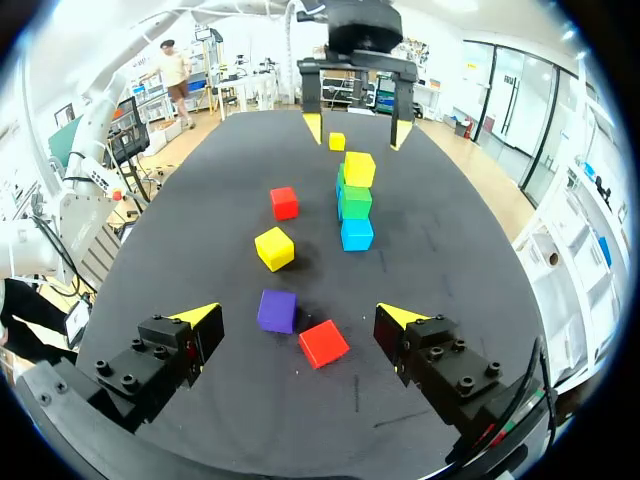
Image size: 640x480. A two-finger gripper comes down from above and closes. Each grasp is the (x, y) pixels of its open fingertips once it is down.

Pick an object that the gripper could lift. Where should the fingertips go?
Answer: [[294, 361], [347, 334]]

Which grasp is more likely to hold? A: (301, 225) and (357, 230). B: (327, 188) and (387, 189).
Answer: B

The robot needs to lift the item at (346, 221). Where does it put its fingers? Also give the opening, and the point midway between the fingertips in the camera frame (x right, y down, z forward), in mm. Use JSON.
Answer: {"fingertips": [[330, 185], [383, 189]], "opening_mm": 64, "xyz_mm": [60, -53, 238]}

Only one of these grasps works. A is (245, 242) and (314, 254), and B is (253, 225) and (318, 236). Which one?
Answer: A

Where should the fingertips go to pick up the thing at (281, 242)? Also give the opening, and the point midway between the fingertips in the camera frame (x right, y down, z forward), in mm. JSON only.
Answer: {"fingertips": [[262, 279], [290, 235]], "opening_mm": 66, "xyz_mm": [-32, 26, 235]}

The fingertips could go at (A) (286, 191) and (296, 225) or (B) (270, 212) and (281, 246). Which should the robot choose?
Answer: A

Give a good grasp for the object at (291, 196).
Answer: [[265, 211], [302, 204]]

